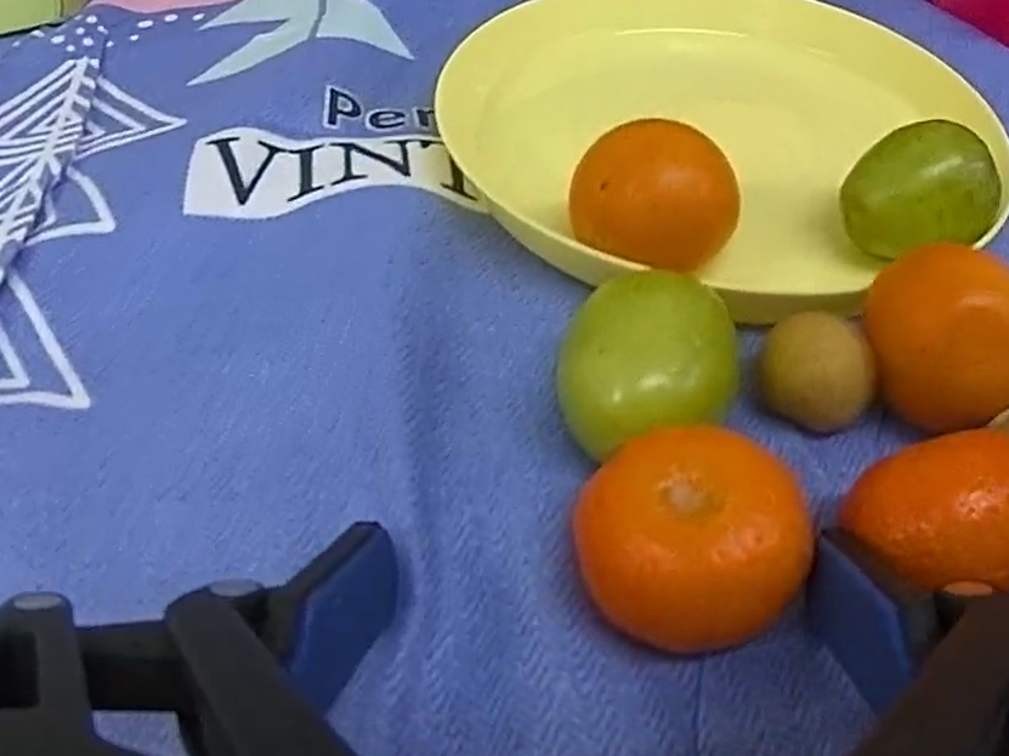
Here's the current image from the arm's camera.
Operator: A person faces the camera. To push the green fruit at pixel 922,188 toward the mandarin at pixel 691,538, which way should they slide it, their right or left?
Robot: Right
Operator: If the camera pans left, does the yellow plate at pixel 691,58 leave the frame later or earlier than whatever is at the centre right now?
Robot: Earlier
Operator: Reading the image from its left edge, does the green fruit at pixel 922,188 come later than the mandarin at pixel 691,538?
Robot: Yes
